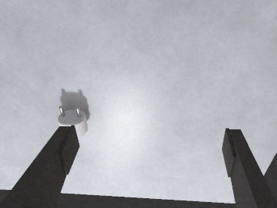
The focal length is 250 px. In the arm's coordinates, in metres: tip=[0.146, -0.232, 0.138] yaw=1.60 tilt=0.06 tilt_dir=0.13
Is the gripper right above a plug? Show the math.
Plug: pixel (73, 119)
Spot straight below the gripper: (158, 40)
Error right in the picture ~ -0.099 m
Error up in the picture ~ -0.094 m
Picture right, in the arm's axes = (cos(yaw), sin(yaw)) = (cos(1.60), sin(1.60)) = (-0.029, 1.000)
Picture up, in the arm's axes = (-sin(yaw), cos(yaw)) = (-1.000, -0.029)
Move = error right * picture right + error up * picture up = -0.099 * (-0.029, 1.000) + (-0.094) * (-1.000, -0.029) = (0.097, -0.096) m
Goal = tip + move = (0.146, -0.232) + (0.097, -0.096) = (0.243, -0.328) m
Distance to move = sqrt(0.097**2 + (-0.096)**2) = 0.136 m
Lined up (within 0.02 m)? 0.136 >= 0.02, so no
